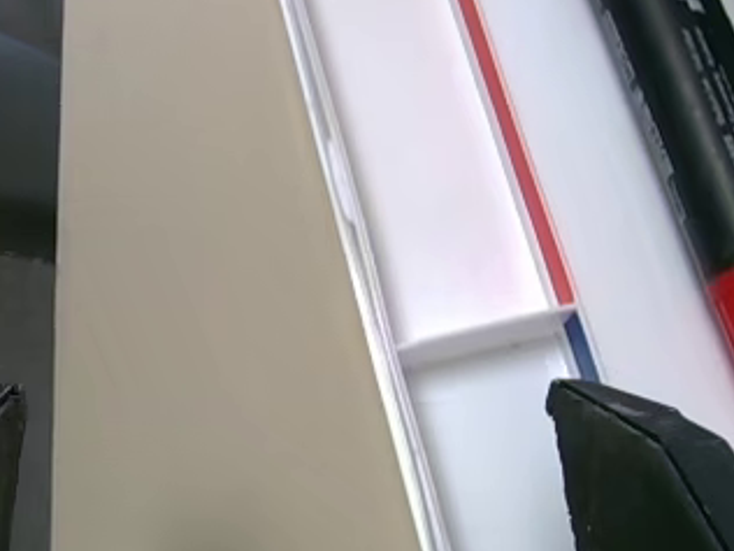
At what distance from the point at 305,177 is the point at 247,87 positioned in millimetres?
27

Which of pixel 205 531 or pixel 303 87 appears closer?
pixel 205 531

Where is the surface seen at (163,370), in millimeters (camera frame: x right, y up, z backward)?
(-43, -20, -191)

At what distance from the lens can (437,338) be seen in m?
0.18

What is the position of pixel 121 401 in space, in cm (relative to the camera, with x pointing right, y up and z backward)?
(-5.2, -2.6, -18.8)

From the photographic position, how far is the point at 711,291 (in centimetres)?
18.9

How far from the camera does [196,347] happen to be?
193 mm

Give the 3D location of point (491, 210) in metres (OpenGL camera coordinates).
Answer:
(0.025, 0.013, -0.201)

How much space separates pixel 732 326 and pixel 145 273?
11.8 cm

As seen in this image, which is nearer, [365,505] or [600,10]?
[365,505]

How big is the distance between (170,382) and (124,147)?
0.06 m

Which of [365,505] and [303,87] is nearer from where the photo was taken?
[365,505]

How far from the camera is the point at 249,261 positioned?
20.0 centimetres

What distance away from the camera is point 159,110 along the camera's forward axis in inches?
8.38

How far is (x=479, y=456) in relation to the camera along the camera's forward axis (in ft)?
0.60

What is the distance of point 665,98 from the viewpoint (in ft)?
0.65

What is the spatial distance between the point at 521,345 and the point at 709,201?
0.145 feet

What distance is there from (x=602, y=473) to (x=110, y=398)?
11.2 cm

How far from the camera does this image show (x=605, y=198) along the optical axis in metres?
0.20

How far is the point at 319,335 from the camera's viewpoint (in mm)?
194
